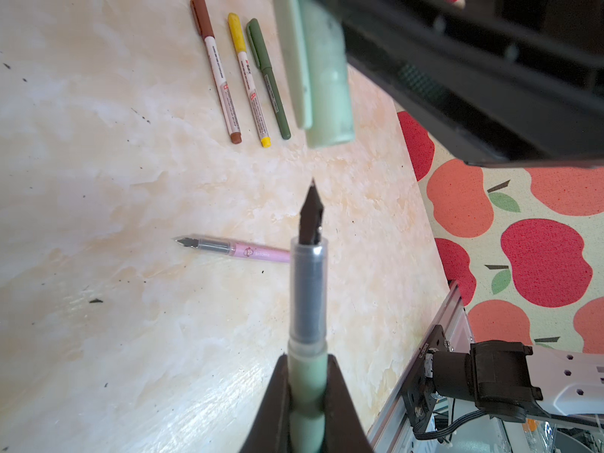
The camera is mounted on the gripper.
- the spot at pixel column 222, row 63 to the spot at pixel column 487, row 159 dist (m): 0.27
- the spot at pixel column 222, row 63 depth value (m): 0.26
- depth to the spot at pixel column 176, row 285 (m): 0.19
- the spot at pixel column 452, row 192 depth value (m): 0.64
- lens-to-spot at pixel column 460, row 126 distance (m): 0.07
- the spot at pixel column 487, row 159 z-depth (m): 0.08
- estimated depth of the spot at pixel column 165, row 117 (m): 0.21
- camera depth of the spot at pixel column 446, row 328 (m): 0.54
